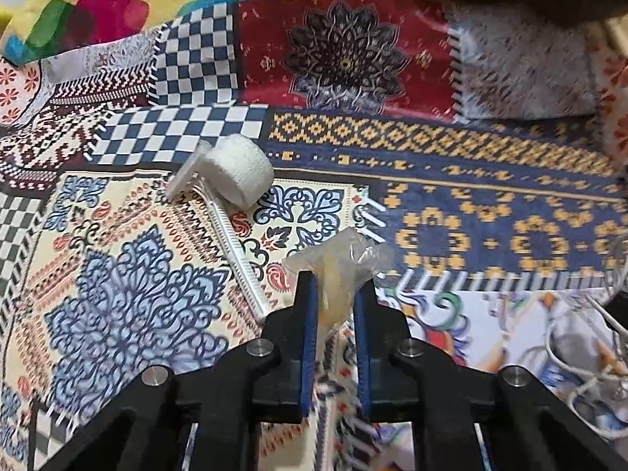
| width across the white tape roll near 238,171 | 4 cm. |
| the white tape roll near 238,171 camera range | 17 cm. |
